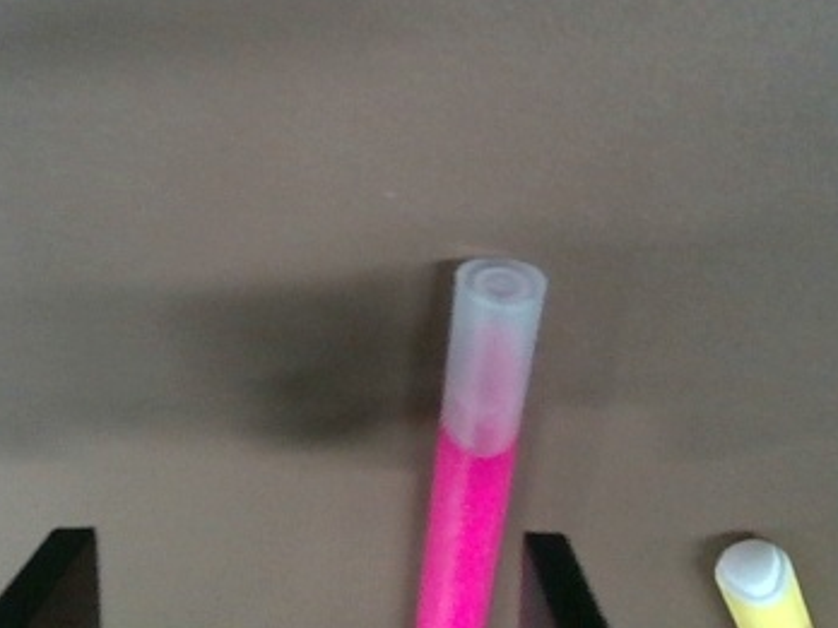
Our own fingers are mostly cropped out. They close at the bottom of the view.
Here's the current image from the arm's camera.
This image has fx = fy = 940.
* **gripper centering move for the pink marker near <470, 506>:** right by 3.2 cm / up by 0.9 cm
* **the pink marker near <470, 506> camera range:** 18.8 cm
